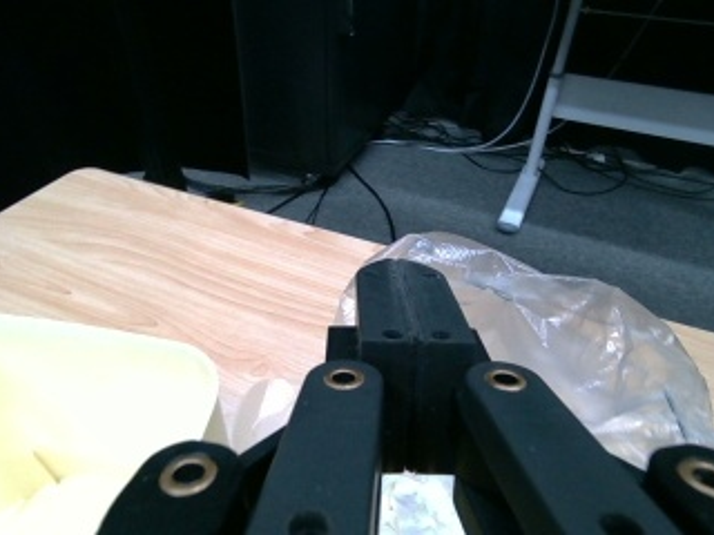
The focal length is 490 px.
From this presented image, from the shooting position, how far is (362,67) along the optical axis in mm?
1611

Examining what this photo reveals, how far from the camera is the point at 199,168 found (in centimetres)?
161.0

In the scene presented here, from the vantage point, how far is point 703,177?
5.947ft

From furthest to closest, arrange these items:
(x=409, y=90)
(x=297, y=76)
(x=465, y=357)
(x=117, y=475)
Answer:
(x=409, y=90)
(x=297, y=76)
(x=117, y=475)
(x=465, y=357)

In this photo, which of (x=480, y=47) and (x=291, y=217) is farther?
(x=480, y=47)

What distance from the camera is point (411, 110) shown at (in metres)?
2.16

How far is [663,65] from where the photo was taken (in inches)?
60.44

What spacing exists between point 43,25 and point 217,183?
0.63m

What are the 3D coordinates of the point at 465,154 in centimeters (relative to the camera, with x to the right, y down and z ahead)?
(43.6, -45.4, 195.3)

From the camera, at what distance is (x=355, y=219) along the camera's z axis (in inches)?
63.46

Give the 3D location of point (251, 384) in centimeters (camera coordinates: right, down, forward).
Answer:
(-7.8, 8.6, 35.5)

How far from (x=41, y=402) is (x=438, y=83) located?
2051 mm

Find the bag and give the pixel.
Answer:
[561,335]

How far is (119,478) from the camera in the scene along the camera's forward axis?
0.29 metres

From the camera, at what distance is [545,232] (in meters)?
1.56

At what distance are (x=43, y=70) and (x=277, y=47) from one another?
24.89 inches

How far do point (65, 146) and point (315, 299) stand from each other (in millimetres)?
1358

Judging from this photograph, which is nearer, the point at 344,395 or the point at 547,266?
the point at 344,395
